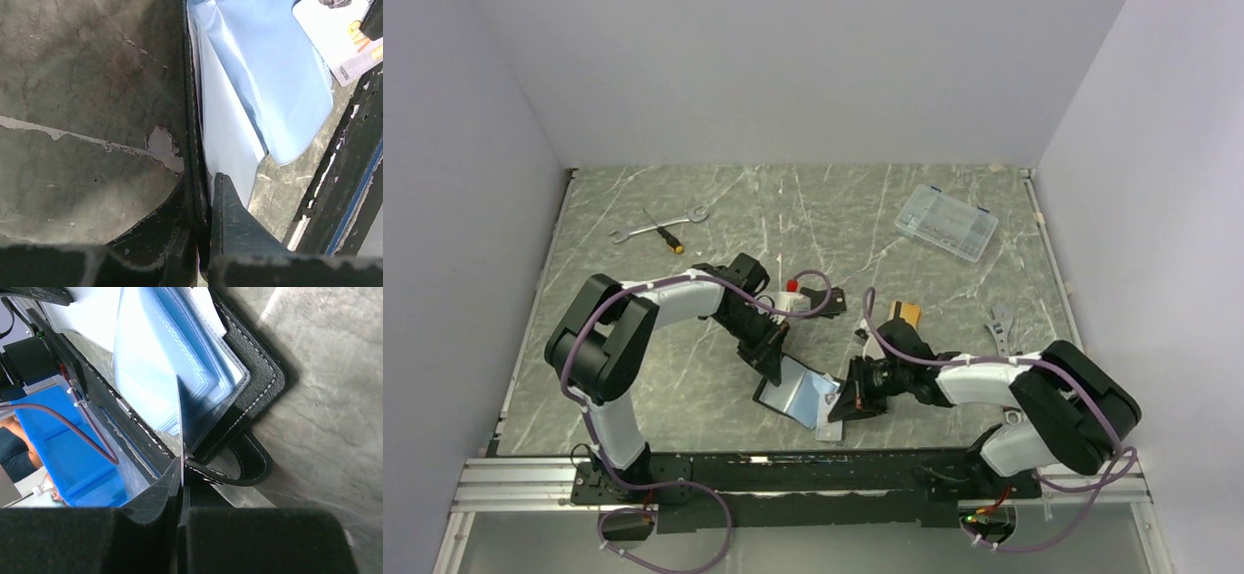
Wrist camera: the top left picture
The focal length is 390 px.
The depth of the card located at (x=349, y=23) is 177 mm.
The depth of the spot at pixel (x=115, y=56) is 133 mm.
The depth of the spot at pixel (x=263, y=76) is 157 mm.
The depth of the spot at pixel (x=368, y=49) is 197 mm.
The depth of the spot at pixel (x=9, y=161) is 126 mm.
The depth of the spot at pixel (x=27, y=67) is 118 mm.
